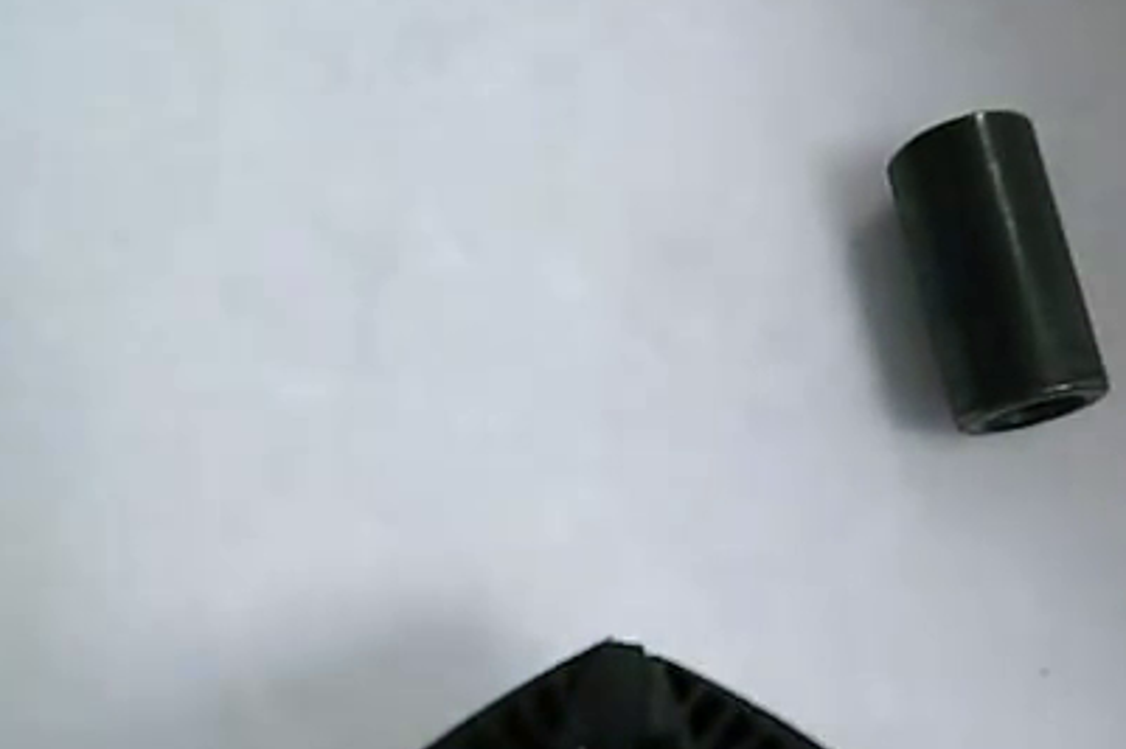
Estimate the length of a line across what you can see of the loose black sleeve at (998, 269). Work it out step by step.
True size ≈ 1.8 cm
Endpoints: (917, 293), (1068, 249)
Size in pixels = √((1068 − 917)² + (293 − 249)²) = 157 px
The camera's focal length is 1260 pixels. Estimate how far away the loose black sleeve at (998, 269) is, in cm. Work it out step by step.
Depth = focal length × true size / size in pixels = 1260 × 1.8 / 157 = 14.4 cm
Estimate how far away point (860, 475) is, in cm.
15.5
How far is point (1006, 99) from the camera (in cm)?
16.3
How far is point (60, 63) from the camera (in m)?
0.17
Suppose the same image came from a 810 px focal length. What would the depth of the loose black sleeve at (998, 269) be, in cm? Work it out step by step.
Depth = focal length × true size / size in pixels = 810 × 1.8 / 157 = 9.3 cm
